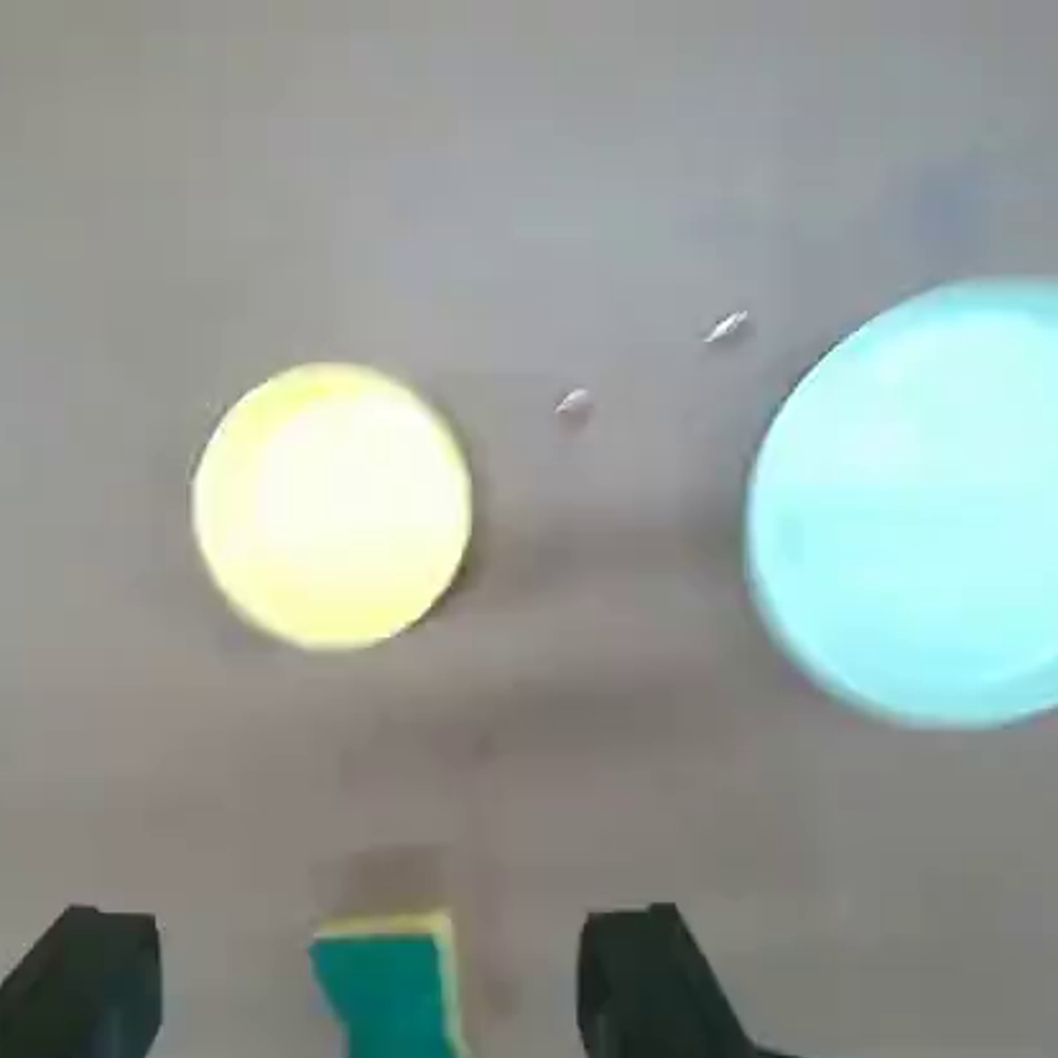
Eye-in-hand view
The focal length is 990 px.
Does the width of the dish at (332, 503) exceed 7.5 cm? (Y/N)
Y
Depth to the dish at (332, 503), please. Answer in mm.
About 459 mm
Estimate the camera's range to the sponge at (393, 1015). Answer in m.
About 0.493 m
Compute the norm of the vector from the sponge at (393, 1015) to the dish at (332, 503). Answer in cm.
About 25.6 cm
